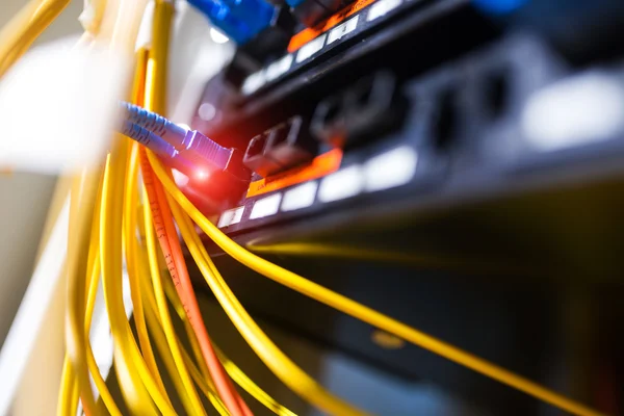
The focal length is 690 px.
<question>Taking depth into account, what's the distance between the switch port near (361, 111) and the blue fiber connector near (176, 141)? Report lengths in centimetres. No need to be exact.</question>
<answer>~5 centimetres.</answer>
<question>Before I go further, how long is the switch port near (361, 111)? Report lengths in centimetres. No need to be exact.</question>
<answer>~2 centimetres.</answer>
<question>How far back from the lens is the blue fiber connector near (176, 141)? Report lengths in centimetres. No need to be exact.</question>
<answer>~17 centimetres.</answer>
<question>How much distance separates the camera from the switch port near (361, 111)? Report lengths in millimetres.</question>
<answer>~132 millimetres.</answer>
